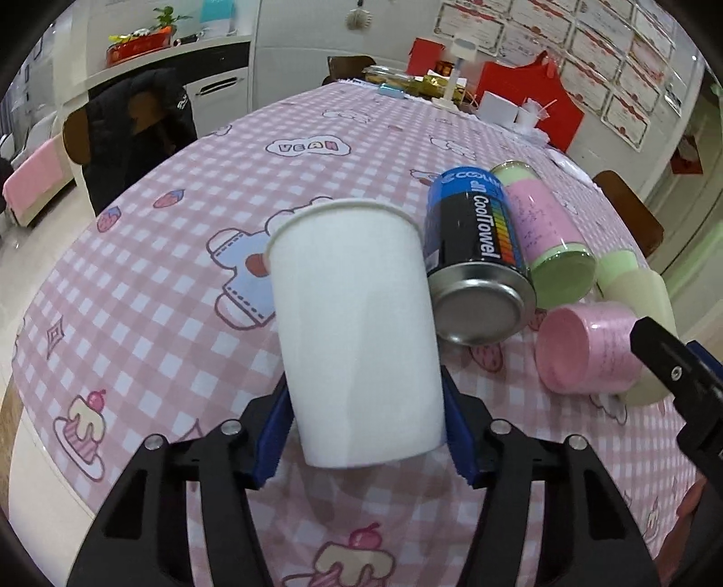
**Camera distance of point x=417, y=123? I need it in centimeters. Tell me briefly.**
About 41.3 centimetres.

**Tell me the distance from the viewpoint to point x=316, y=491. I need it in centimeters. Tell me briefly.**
10.1 centimetres, roughly.

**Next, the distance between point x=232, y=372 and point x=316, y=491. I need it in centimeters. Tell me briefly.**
Approximately 7.1 centimetres.

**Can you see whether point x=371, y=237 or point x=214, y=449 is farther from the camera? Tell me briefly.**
Point x=371, y=237.

